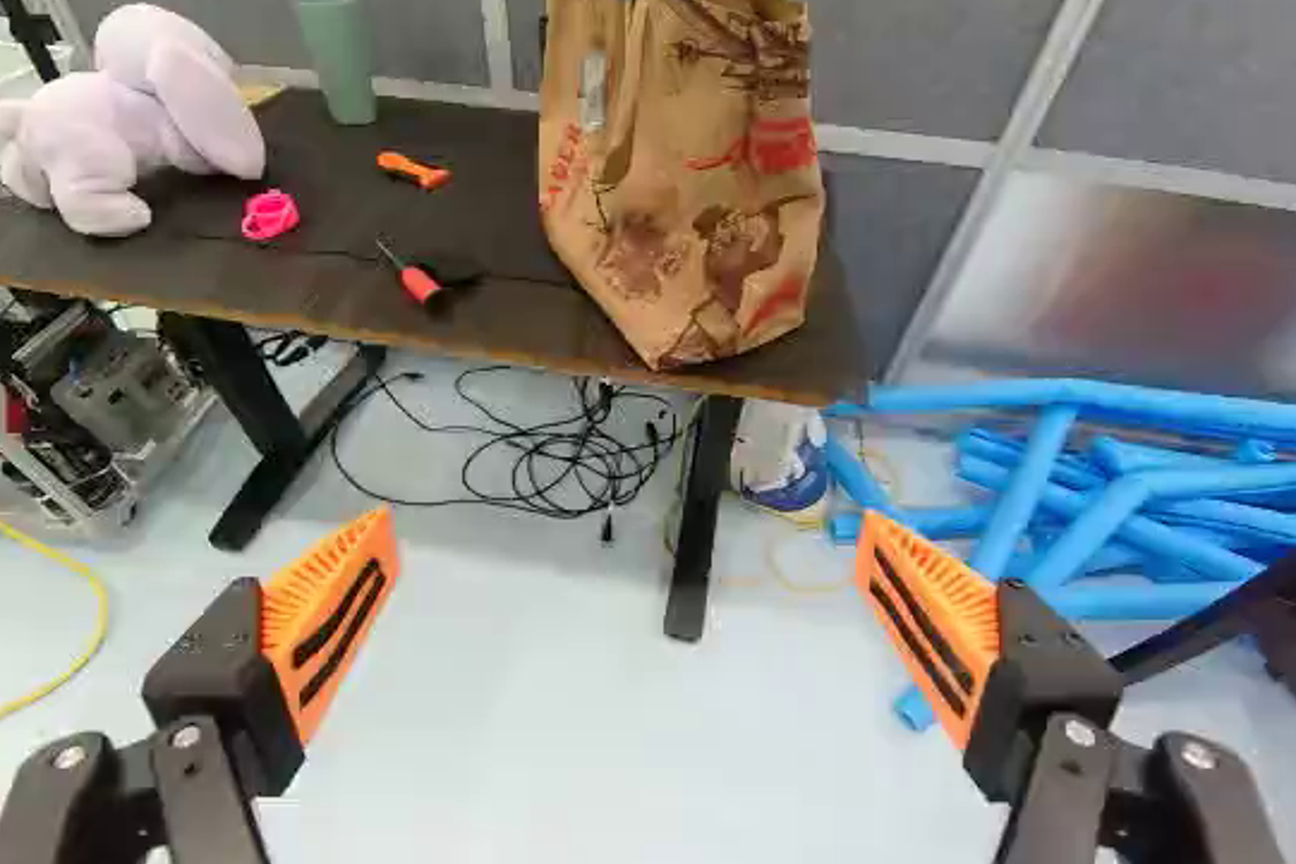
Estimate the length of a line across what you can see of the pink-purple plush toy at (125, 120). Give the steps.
Real span ~ 29.2 cm
Opposite edges: (3, 174), (233, 73)
Apparent span = sqrt((233 - 3)**2 + (174 - 73)**2) = 251 px
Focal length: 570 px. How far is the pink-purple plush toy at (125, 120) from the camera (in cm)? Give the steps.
Depth = focal length * real span / apparent span = 570 * 29.2 / 251 = 66.3 cm
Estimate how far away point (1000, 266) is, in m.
1.09
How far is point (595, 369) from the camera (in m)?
0.57
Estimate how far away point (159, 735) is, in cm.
10.2
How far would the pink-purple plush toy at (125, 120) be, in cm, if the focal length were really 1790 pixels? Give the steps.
Depth = focal length * real span / apparent span = 1790 * 29.2 / 251 = 208.2 cm
